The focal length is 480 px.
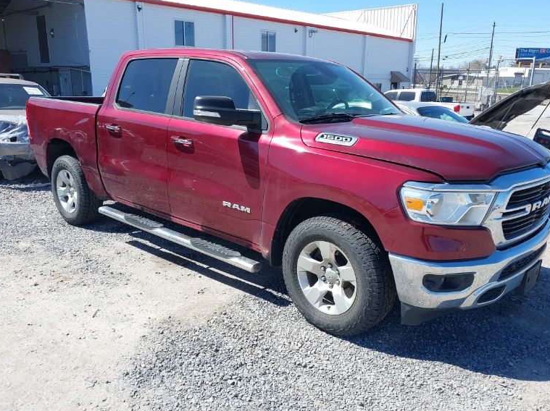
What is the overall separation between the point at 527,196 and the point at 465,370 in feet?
4.05

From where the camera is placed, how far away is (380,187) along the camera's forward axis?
3.00 m

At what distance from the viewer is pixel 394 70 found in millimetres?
39504

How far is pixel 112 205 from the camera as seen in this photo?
6.95 meters

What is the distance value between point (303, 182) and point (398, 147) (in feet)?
2.30

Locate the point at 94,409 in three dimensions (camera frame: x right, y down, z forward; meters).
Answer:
(-1.04, 1.17, 2.77)

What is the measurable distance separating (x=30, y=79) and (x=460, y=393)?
28.8m

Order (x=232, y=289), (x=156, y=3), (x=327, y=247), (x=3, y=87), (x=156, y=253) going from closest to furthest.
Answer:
(x=327, y=247)
(x=232, y=289)
(x=156, y=253)
(x=3, y=87)
(x=156, y=3)

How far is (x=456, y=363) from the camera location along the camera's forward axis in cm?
325

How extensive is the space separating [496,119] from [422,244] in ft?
16.5

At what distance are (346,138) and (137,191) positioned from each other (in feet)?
8.15

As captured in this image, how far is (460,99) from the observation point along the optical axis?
4253 cm

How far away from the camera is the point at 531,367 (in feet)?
10.4

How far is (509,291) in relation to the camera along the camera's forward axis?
3315mm

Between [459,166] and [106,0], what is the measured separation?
70.2ft

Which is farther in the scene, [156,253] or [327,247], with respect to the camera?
[156,253]

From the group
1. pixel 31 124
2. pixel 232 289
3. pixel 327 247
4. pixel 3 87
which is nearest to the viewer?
pixel 327 247

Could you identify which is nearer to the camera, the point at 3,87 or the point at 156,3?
the point at 3,87

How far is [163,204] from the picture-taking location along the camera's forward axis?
4622mm

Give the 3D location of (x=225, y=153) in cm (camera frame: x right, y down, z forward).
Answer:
(-40, -42, 389)

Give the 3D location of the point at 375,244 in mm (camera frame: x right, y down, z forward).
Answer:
(672, 263, 3185)

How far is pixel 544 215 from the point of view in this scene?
3586 mm

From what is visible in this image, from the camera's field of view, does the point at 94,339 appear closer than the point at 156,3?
Yes
